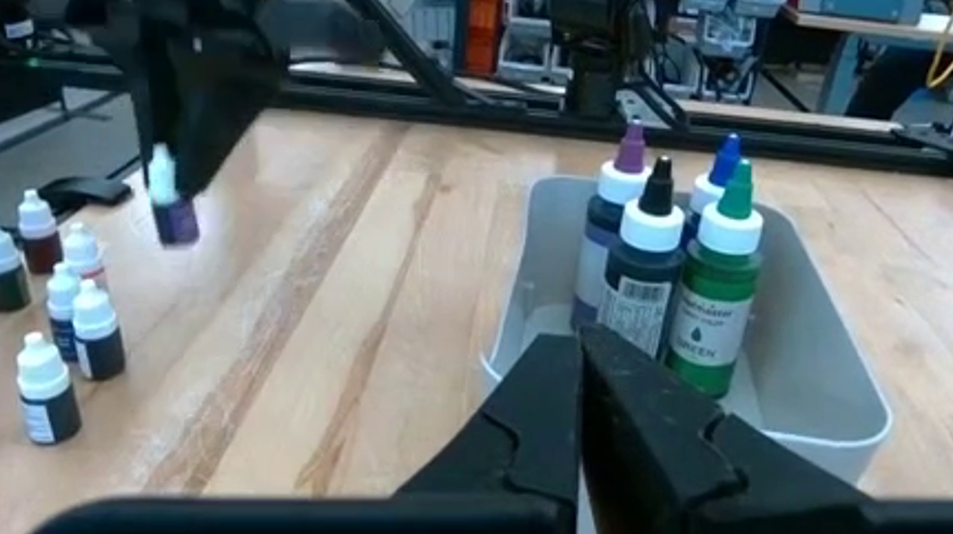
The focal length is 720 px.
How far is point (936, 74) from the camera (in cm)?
216.3
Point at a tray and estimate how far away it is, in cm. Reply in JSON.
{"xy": [805, 393], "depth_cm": 30.4}
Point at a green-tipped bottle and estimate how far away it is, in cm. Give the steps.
Location: (721, 253)
Opposite edges: (685, 268), (754, 284)
Apparent size = √((754 - 685)² + (284 - 268)²) = 71 px
Real size ≈ 3.2 cm
Depth = focal length × real size / apparent size = 720 × 3.2 / 71 = 32.5 cm
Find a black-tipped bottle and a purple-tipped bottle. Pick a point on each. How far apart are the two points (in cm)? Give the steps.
Black-tipped bottle: pixel (648, 258), depth ≈ 32.3 cm
Purple-tipped bottle: pixel (623, 176), depth ≈ 35.4 cm
Offset across the image ≈ 3.9 cm
Depth offset = 35.4 - 32.3 = 3.1 cm
Straight-line distance = √(offset across the image² + depth offset²) = √(3.9² + 3.1²) = 5.0 cm
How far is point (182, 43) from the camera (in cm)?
32.1
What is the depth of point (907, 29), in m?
2.05
